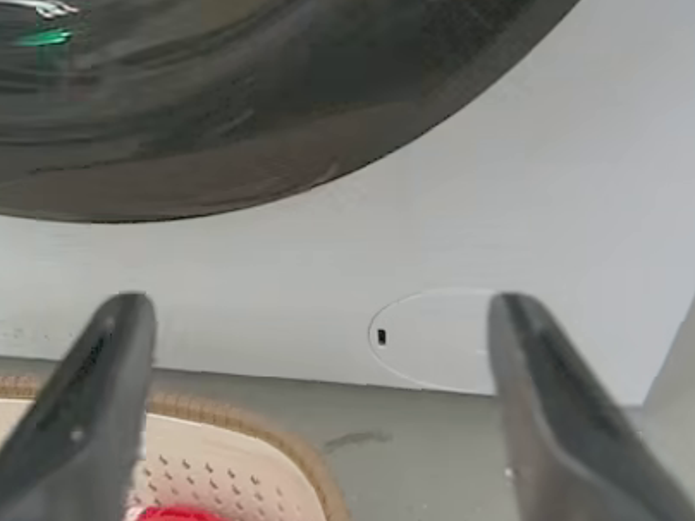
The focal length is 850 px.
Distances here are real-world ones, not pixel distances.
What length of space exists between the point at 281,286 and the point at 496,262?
12.2cm

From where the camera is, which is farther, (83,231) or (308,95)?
(83,231)

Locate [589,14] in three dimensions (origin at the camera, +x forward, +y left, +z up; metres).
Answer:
(0.324, -0.090, 0.092)

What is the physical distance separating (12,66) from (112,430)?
0.970 feet

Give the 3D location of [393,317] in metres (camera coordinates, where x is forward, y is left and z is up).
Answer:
(0.493, -0.025, -0.033)

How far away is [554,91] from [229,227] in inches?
7.16

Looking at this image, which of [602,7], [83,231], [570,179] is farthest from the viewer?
[83,231]

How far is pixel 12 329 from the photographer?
55.8cm

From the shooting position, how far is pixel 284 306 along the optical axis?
49.9 centimetres

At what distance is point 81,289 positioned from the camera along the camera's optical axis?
51.1 centimetres

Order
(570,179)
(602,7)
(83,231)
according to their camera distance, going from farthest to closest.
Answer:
(83,231) > (570,179) > (602,7)

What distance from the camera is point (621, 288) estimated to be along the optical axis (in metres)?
0.445

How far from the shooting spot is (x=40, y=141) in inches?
14.47

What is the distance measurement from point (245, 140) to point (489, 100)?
0.104 meters

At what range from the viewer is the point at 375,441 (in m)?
0.558

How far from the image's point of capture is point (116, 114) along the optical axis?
0.352 meters

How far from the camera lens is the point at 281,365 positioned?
0.548 meters

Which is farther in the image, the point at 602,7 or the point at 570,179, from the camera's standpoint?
the point at 570,179

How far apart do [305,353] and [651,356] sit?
0.668 feet

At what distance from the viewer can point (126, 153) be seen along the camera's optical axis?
14.30 inches

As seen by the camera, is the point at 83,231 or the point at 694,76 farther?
the point at 83,231

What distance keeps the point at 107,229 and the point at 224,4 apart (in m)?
0.189

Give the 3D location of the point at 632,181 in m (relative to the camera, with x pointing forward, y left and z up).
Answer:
(0.387, -0.126, 0.036)
